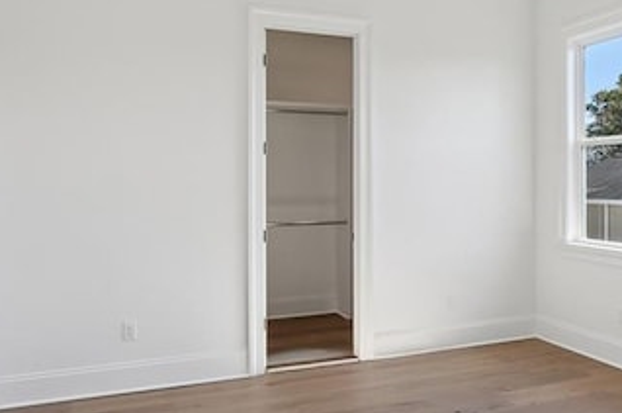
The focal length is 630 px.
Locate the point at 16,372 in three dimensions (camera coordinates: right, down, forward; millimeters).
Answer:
(-1583, 904, 3787)

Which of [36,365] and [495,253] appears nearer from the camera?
[36,365]

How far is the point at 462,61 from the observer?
459 cm

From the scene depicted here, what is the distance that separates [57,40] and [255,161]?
1.29 m

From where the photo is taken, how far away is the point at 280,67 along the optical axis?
5.77 m

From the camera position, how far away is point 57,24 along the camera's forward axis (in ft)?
12.3

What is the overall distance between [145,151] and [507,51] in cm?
275

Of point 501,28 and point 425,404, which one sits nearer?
point 425,404

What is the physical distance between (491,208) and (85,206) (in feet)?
9.20

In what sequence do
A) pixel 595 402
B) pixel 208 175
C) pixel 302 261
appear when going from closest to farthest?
pixel 595 402
pixel 208 175
pixel 302 261

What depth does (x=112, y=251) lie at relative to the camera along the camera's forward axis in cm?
390

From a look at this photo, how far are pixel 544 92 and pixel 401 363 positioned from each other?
2.31 metres

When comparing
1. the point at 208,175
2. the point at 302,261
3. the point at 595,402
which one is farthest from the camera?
the point at 302,261

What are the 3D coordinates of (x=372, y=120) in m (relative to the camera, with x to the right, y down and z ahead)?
(0.44, -0.61, 4.36)

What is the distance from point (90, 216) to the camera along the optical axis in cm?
386

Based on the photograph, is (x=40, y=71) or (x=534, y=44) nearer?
(x=40, y=71)

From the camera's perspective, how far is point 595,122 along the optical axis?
4.30 metres

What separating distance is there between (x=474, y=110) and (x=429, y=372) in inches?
76.8

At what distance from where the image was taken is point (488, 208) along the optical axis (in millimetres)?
4695

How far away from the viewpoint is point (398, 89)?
4.43 metres

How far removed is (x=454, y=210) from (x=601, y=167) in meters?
1.11

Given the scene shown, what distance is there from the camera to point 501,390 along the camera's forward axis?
12.0ft

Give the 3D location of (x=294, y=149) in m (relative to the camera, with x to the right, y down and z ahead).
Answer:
(-0.13, -0.53, 5.87)
